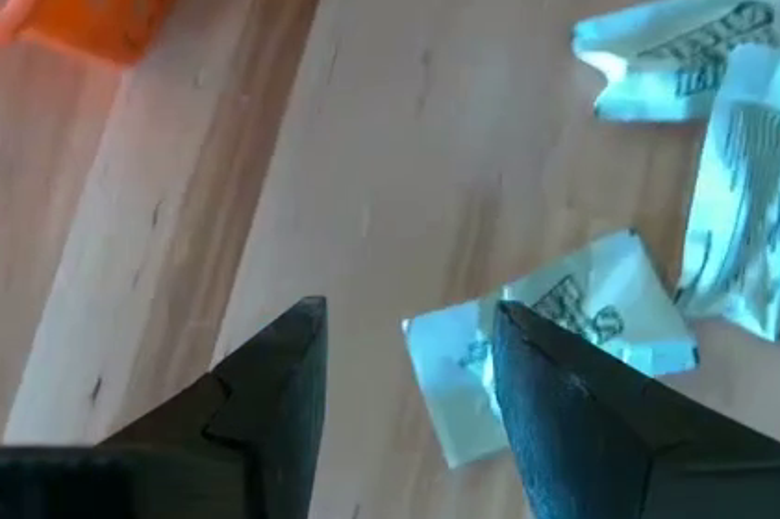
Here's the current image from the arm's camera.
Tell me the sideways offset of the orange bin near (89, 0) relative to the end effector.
2.5 in left.
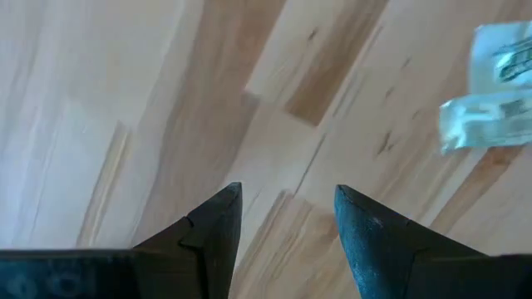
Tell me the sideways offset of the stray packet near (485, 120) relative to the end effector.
4.0 in right.
